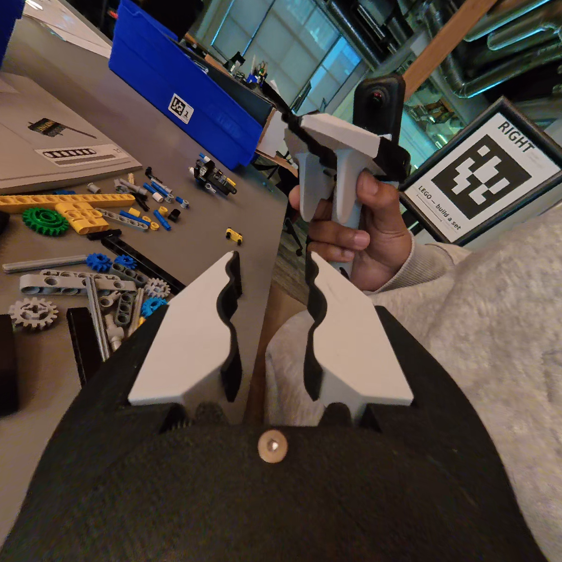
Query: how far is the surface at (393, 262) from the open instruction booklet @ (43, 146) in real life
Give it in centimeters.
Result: 31.5 cm
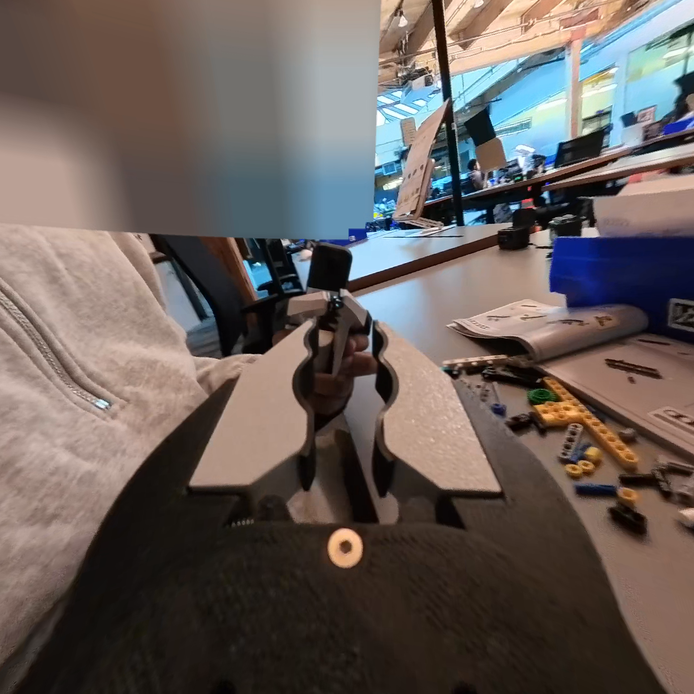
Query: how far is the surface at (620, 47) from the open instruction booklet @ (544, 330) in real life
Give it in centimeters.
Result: 811.5 cm
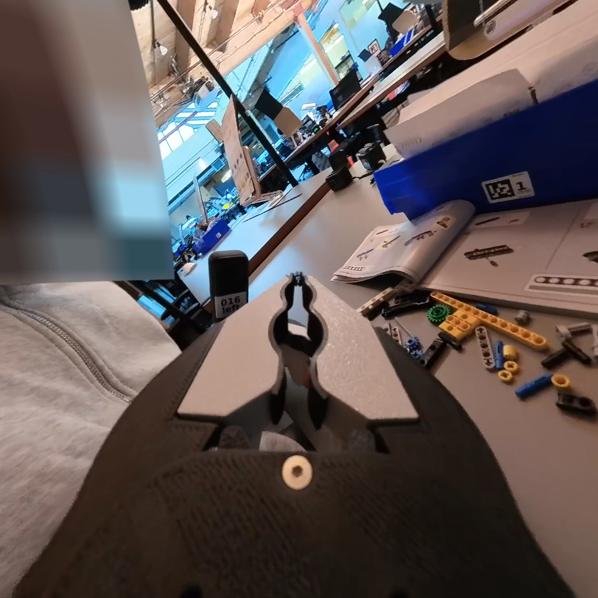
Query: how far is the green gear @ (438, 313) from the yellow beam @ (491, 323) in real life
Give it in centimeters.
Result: 4.5 cm
